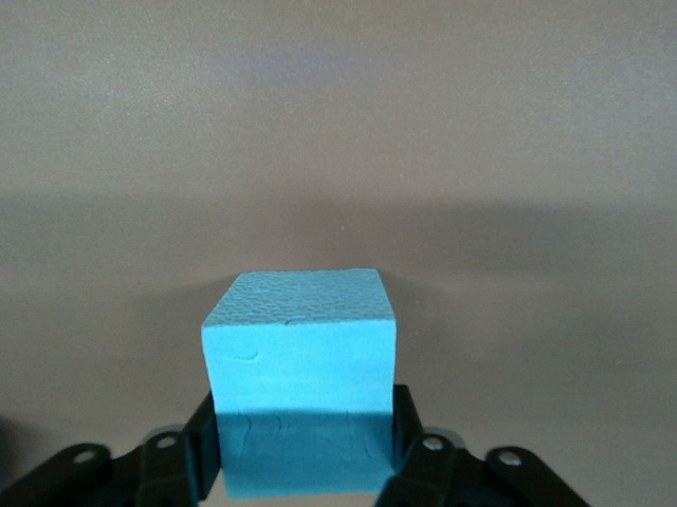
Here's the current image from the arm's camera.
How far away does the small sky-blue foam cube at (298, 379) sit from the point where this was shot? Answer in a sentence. Looking through the camera, the small sky-blue foam cube at (298, 379) is about 12.8 cm away.
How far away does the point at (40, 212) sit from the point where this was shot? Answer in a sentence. Looking through the camera, the point at (40, 212) is about 16.8 cm away.
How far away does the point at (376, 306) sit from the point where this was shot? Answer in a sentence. Looking through the camera, the point at (376, 306) is about 13.4 cm away.
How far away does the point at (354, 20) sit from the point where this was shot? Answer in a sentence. Looking through the camera, the point at (354, 20) is about 15.3 cm away.
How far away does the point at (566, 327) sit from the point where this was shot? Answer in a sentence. Looking through the camera, the point at (566, 327) is about 18.4 cm away.
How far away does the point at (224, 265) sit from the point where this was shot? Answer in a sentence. Looking through the camera, the point at (224, 265) is about 17.4 cm away.
